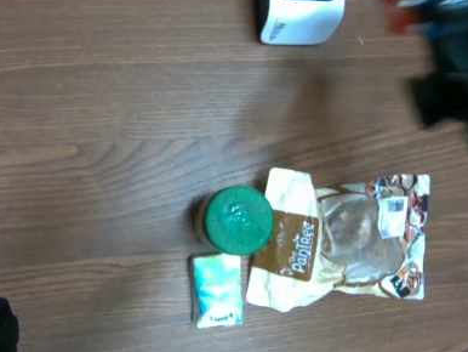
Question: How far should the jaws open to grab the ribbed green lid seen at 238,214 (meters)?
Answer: 0.065 m

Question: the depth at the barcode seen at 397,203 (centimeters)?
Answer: 47.7 cm

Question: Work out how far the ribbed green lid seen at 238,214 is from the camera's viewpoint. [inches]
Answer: 14.6 in

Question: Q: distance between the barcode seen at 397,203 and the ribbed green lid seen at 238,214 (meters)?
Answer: 0.222 m

